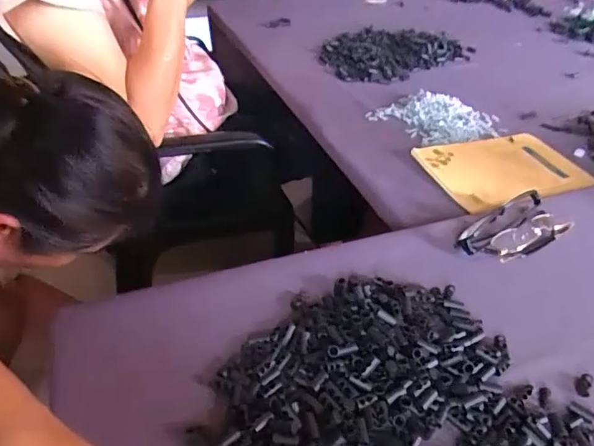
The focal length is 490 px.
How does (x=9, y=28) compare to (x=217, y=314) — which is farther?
(x=9, y=28)

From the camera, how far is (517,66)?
102.5cm

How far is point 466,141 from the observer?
28.82 inches

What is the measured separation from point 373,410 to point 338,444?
0.121ft

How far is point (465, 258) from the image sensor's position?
0.51 metres

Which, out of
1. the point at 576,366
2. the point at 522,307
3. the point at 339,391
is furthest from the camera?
the point at 522,307

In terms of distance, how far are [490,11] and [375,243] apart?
3.521 ft

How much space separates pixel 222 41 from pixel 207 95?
47.7 cm

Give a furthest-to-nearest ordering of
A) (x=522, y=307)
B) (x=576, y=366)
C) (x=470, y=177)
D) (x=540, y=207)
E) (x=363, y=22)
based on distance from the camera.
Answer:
1. (x=363, y=22)
2. (x=470, y=177)
3. (x=540, y=207)
4. (x=522, y=307)
5. (x=576, y=366)

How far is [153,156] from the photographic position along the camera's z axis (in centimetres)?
51.7

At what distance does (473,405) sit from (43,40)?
0.59 m

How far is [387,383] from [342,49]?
0.78m

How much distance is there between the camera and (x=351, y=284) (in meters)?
0.45

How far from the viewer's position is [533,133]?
2.548 feet

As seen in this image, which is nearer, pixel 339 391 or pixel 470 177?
pixel 339 391

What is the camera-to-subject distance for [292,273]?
47.0cm

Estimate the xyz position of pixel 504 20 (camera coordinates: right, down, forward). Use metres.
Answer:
(0.522, -0.511, 1.242)

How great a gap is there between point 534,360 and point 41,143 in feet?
1.56

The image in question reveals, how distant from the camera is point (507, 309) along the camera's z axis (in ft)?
1.49

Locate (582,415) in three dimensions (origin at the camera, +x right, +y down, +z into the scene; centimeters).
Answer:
(21.8, 14.7, 37.6)

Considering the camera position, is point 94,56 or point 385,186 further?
point 385,186

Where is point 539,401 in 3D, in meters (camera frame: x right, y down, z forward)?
(0.188, 0.139, 0.384)

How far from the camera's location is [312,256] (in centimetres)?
48.7
